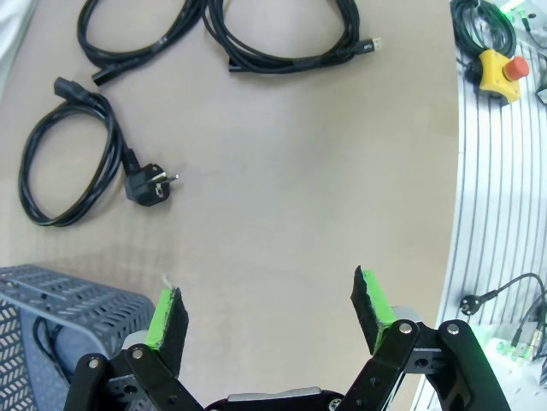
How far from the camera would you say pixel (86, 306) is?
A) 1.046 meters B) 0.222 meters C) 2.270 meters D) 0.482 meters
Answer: B) 0.222 meters
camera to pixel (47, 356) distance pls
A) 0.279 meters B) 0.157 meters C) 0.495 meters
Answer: A) 0.279 meters
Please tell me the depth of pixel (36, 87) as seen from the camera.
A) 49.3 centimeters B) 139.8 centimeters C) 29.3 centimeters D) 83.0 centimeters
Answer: C) 29.3 centimeters
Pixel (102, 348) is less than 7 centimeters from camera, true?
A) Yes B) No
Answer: B) No
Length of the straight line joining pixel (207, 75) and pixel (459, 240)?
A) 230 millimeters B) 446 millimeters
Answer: B) 446 millimeters
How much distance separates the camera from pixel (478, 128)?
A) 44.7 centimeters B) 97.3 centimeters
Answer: A) 44.7 centimeters
